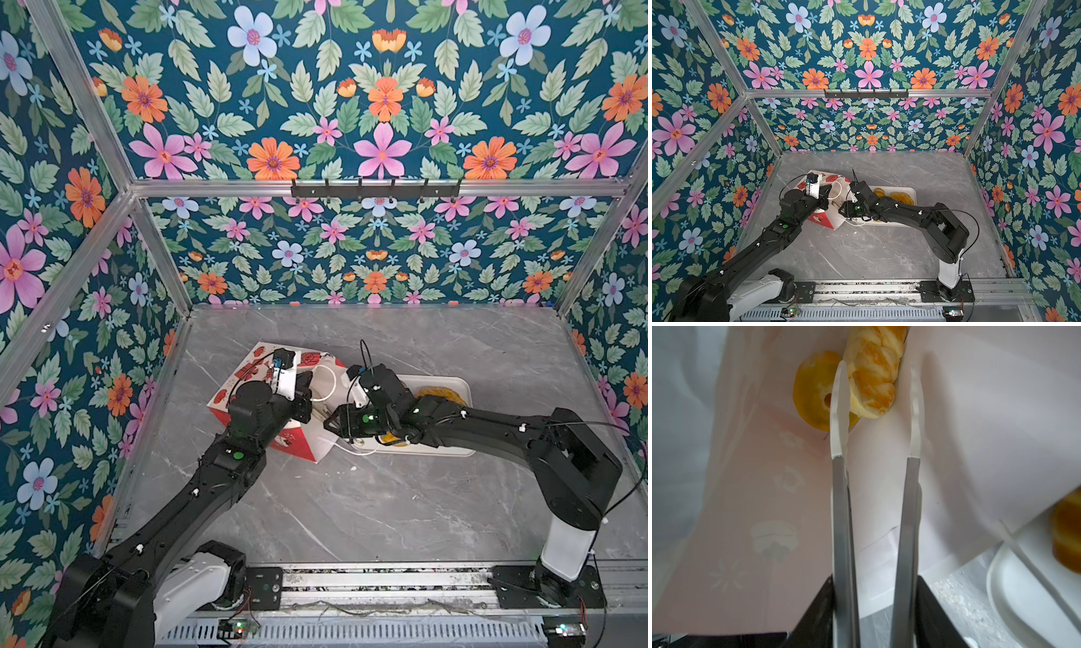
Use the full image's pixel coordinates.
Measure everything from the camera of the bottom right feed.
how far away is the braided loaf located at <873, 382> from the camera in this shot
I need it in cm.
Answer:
16.5 cm
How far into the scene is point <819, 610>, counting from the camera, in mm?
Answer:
72 mm
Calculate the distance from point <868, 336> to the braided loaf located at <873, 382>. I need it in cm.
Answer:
3.5 cm
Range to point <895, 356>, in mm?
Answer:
168 mm
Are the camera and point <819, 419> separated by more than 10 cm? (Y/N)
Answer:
Y
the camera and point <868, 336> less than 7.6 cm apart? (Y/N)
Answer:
N
